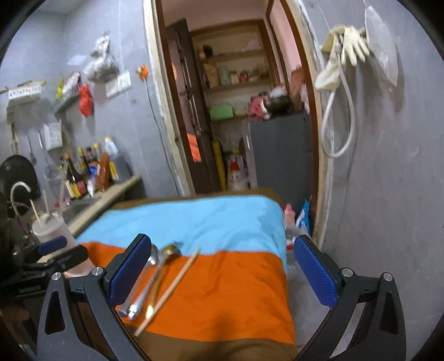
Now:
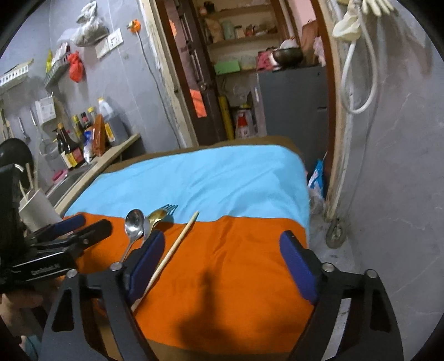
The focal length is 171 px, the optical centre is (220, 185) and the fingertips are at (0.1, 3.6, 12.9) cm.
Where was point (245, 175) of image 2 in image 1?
[235, 220]
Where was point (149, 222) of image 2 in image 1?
[163, 254]
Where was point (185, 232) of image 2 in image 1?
[191, 262]
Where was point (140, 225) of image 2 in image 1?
[153, 255]
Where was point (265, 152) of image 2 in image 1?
[251, 202]
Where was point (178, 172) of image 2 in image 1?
[182, 216]
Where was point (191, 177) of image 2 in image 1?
[193, 221]
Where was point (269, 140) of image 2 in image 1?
[255, 191]
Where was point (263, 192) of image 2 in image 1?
[249, 232]
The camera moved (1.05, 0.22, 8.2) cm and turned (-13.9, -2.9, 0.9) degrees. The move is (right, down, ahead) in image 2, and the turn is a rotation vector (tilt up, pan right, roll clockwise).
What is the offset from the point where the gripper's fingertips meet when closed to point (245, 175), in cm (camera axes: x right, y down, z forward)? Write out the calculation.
In image 1: (235, 220)
Lens distortion: small
With the camera's turn undone = (235, 220) rotated by (13.9, 2.9, -0.9) degrees = (244, 178)
Disparity in y = 178 - 175 = 3 px, too small to triangulate
Estimated depth ≈ 24.9 cm
Right of the camera = (x - centre x) × depth / focal length = (245 - 220) × 24.9 / 171 = 3.6 cm
Down from the camera = (y - centre y) × depth / focal length = (175 - 185) × 24.9 / 171 = -1.5 cm
Offset = (right, down, depth) - fingertips = (3.6, -1.5, 24.9) - (0.1, 3.6, 12.9) = (3.5, -5.1, 12.0) cm
Would the fingertips close on that exact spot? no
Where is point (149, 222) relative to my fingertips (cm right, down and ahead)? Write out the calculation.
In image 1: (163, 254)
Lens distortion: noticeable, but triangulation still works here
With the camera's turn undone = (163, 254) rotated by (13.9, 2.9, -0.9) degrees = (176, 209)
Disparity in x = 176 - 149 = 27 px
Pixels from centre = 176 - 220 = -44 px
Depth = (focal length × move right - pixels from centre × move ahead) / disparity = (171 × 1.05 - (-44) × 8.2) / 27 = (179.55 - (-360.8)) / 27 = 540.35 / 27 = 20.0 cm
Right of the camera ≈ -9.0 cm
Down from the camera ≈ 4.6 cm
Offset = (right, down, depth) - fingertips = (-9.0, 4.6, 20.0) - (0.1, 3.6, 12.9) = (-9.1, 1.0, 7.1) cm
Would the fingertips close on that exact spot? no
